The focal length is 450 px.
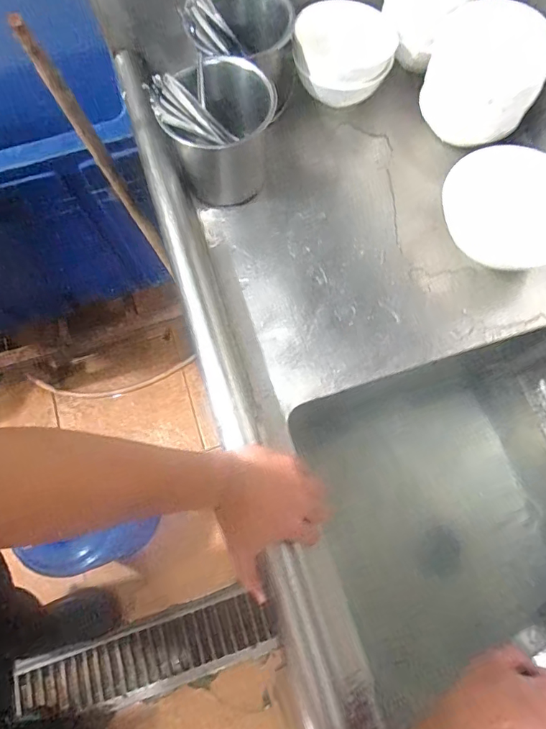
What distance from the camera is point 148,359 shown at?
1380 mm

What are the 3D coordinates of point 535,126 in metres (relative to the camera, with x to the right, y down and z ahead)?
(0.377, -0.342, 0.632)

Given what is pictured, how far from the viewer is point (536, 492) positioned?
66.6cm

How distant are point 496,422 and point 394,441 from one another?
167 millimetres

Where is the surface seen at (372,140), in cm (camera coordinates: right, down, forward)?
(15.4, -34.6, 68.6)

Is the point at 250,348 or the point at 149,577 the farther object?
the point at 149,577

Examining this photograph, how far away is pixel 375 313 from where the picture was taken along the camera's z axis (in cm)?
59.9

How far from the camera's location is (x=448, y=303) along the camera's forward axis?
60.6cm

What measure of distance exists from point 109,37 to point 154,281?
521 mm

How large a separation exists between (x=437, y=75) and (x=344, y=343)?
407 mm

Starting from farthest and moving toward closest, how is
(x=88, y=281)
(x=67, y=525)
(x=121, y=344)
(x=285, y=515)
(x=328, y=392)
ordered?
1. (x=121, y=344)
2. (x=88, y=281)
3. (x=328, y=392)
4. (x=285, y=515)
5. (x=67, y=525)

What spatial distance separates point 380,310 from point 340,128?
0.308 m

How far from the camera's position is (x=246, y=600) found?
1.298 meters

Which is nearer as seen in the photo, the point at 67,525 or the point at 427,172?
the point at 67,525

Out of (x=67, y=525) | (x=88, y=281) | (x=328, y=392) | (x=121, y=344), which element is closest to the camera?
(x=67, y=525)

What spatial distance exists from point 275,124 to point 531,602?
31.55 inches

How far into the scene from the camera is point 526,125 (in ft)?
2.069

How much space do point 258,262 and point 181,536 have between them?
90.8 centimetres

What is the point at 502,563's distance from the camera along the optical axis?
66.7 cm

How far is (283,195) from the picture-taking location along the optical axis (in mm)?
658

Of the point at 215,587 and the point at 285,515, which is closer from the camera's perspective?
the point at 285,515

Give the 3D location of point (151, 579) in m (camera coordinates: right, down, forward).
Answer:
(-0.322, 0.573, 1.218)

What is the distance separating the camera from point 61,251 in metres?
0.922
